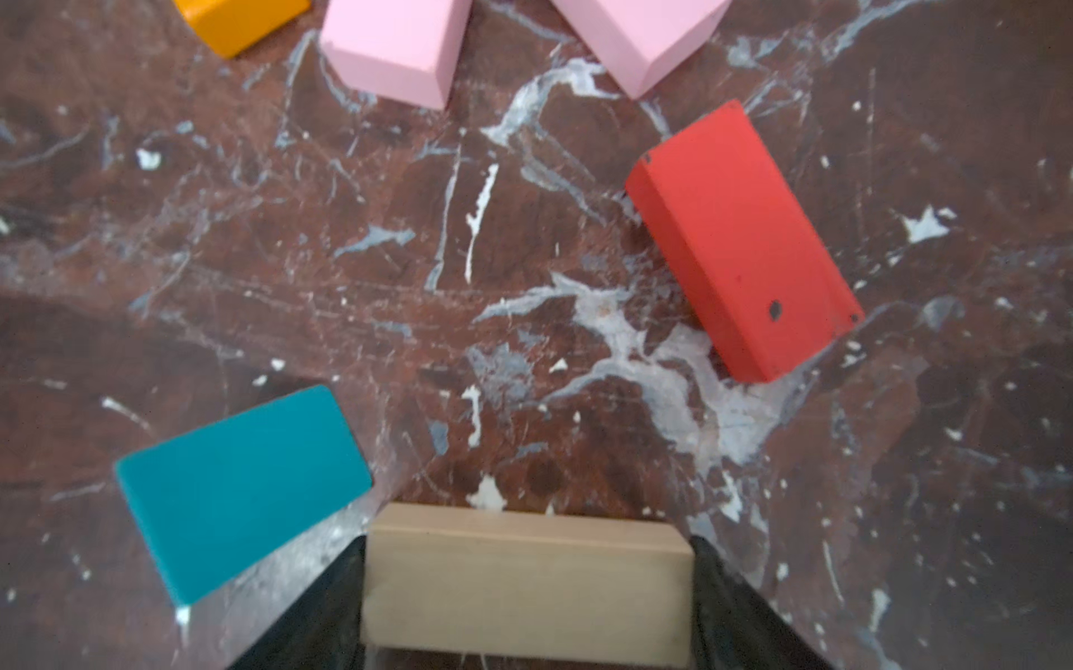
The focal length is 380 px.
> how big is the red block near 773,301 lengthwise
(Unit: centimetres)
6.0 centimetres
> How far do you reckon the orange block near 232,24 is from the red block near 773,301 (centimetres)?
15.3 centimetres
